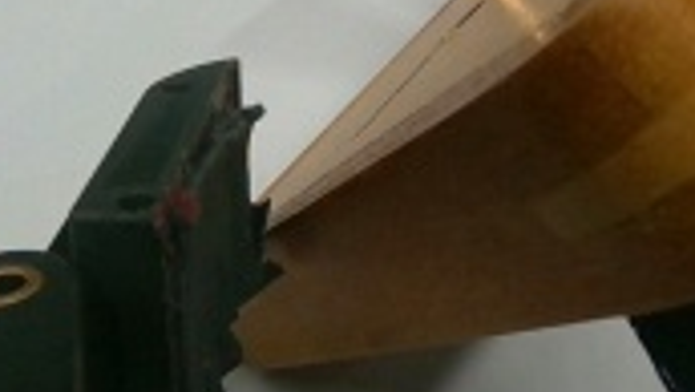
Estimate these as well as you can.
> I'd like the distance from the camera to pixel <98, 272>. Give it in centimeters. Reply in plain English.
Maybe 7.4 cm.
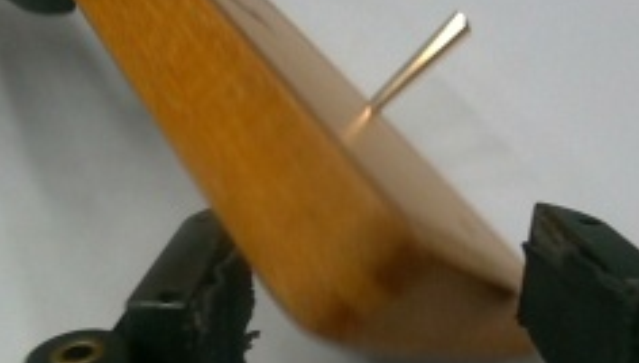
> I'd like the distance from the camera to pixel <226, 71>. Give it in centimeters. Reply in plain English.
Maybe 9.0 cm.
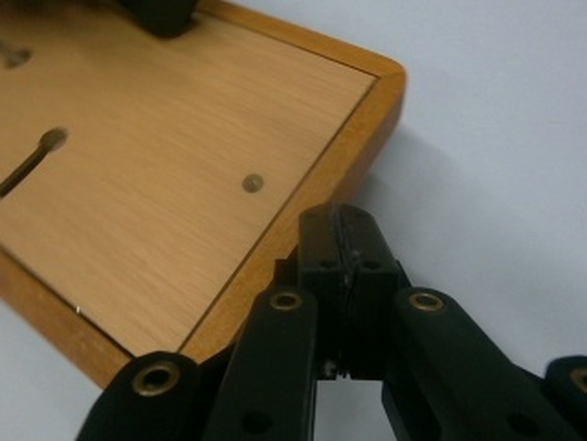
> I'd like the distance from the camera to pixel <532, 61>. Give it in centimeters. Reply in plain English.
Maybe 17.7 cm.
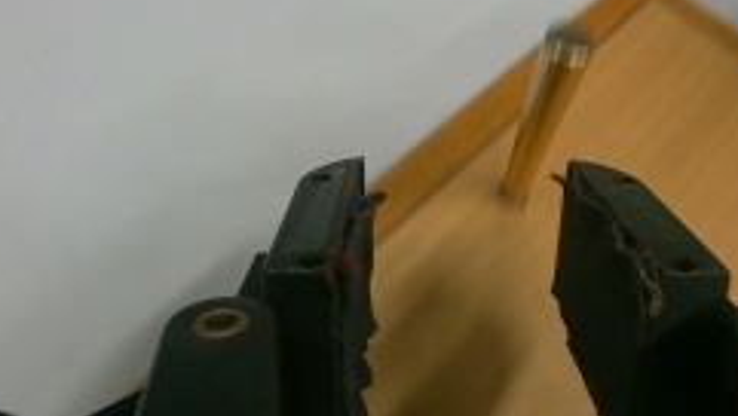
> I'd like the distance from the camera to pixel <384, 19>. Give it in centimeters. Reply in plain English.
Maybe 17.9 cm.
